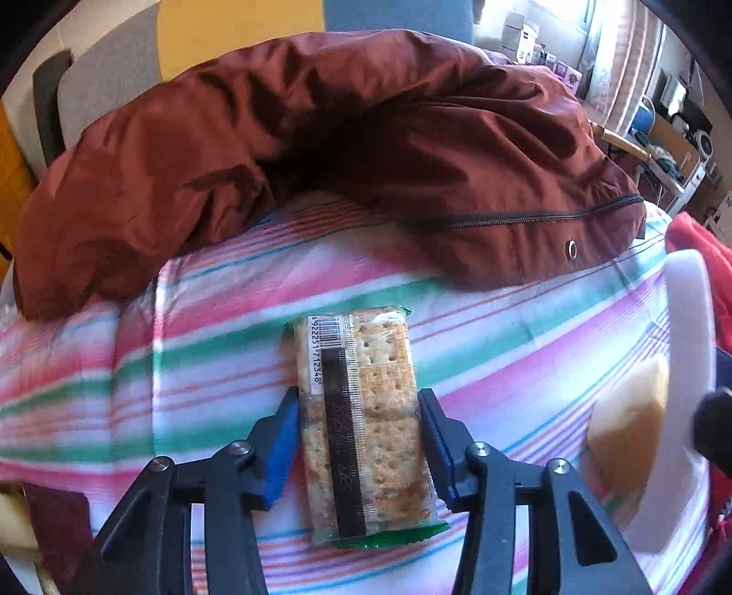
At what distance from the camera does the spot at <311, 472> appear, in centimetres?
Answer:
Somewhere near 9.6 centimetres.
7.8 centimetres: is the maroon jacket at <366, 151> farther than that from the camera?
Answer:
Yes.
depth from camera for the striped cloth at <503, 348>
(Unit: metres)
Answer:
Roughly 0.136 metres.
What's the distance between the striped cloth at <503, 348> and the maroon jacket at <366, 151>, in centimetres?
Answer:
Best guess: 14.2 centimetres.
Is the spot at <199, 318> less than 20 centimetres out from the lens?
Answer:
Yes.
